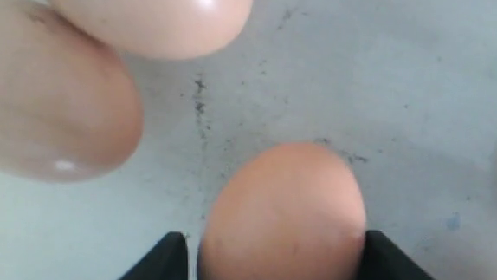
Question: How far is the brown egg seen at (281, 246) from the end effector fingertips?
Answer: approximately 2.1cm

